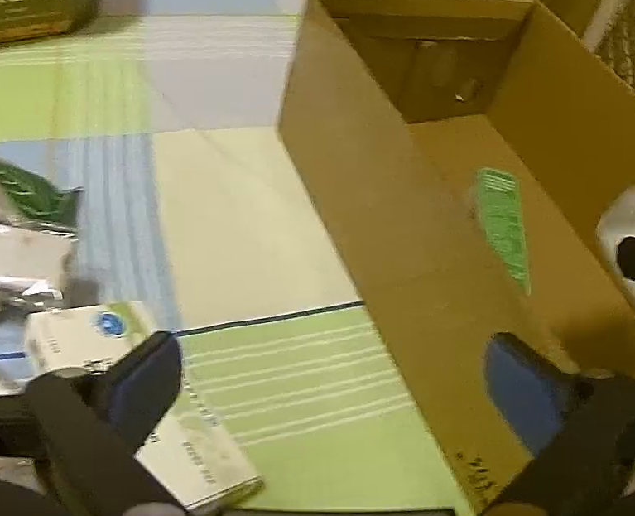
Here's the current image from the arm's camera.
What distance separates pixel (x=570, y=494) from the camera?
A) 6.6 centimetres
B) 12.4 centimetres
A)
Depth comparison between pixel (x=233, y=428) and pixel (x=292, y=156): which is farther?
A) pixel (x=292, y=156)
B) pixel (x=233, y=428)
A)
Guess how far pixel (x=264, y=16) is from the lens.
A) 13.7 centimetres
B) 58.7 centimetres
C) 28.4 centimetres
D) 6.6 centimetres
B)
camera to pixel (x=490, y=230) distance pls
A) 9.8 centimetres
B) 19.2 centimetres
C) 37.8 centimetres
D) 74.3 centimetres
C)
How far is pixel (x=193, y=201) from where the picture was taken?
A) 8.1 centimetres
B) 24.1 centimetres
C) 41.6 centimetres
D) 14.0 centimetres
C)
